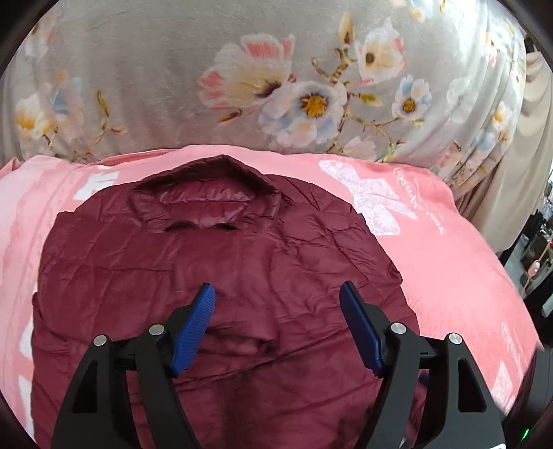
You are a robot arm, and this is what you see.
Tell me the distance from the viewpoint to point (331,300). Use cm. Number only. 24
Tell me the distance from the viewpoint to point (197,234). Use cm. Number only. 29
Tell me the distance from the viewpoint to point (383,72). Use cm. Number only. 37
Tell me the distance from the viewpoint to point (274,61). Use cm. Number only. 32
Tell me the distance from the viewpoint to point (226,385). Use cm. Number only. 15
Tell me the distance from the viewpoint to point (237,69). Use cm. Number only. 31
